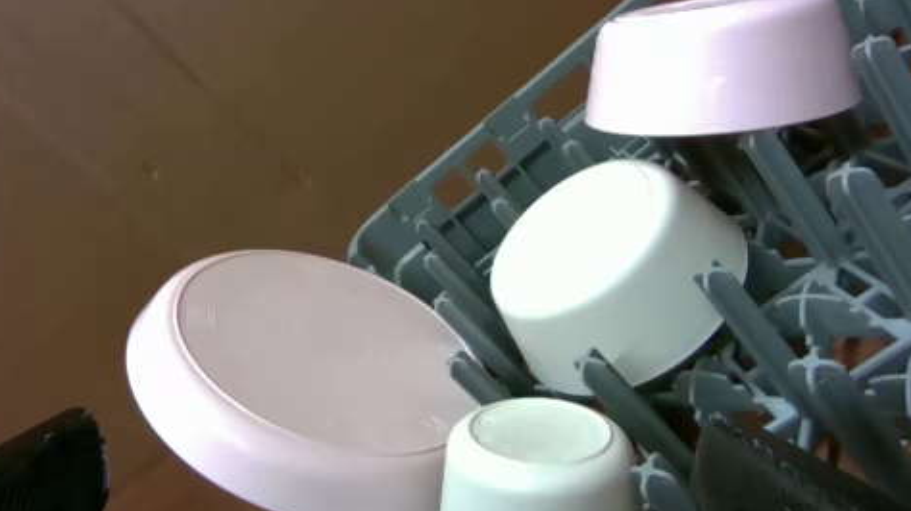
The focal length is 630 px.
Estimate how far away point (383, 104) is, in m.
0.592
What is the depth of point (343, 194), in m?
0.626
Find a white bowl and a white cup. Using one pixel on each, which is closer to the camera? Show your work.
White bowl: pixel (606, 250), depth ~ 25.6 cm
White cup: pixel (542, 506), depth ~ 16.9 cm
Comparison: 16.9 < 25.6
Closer to the camera: white cup
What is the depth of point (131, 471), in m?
0.753
